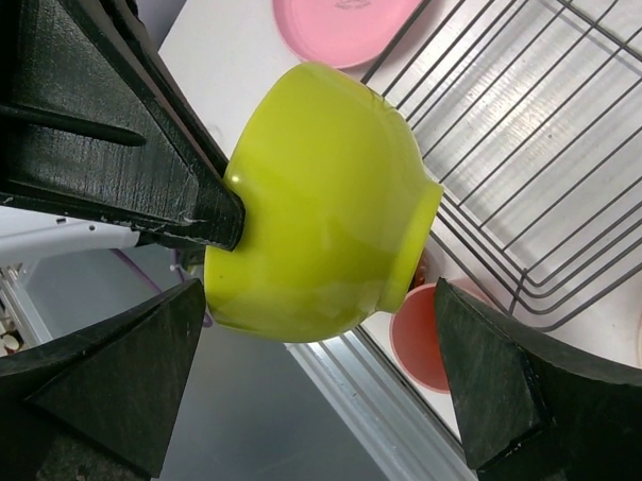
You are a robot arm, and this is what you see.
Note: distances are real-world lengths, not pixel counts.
Determine the distance from point (x=251, y=224) to point (x=488, y=427).

Approx. 80 millimeters

Based on this photo, what's the distance between point (x=473, y=320) and point (x=182, y=117)?

Approx. 98 millimeters

which one closer to camera, point (x=488, y=427) or point (x=327, y=83)?

Point (x=488, y=427)

Depth to point (x=473, y=320), please.

Approx. 106 millimeters

Estimate the real-world distance between point (x=327, y=83) and point (x=494, y=88).

Approx. 336 millimeters

Tell me the distance from the camera to point (x=182, y=117).

Approx. 121 millimeters

